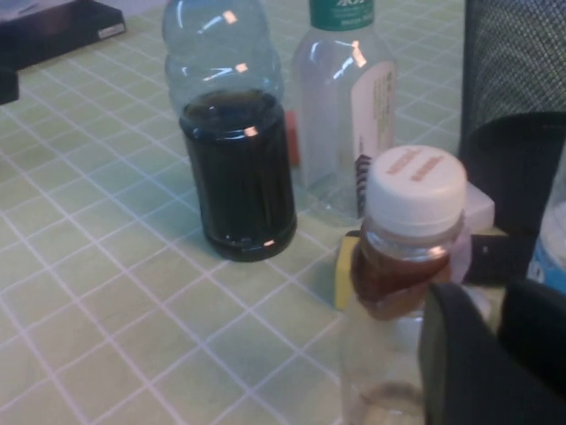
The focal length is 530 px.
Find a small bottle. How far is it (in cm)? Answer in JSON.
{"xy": [345, 66], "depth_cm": 33.3}
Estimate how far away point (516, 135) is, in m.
0.43
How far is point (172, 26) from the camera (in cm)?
30.4
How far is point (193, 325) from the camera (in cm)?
34.5
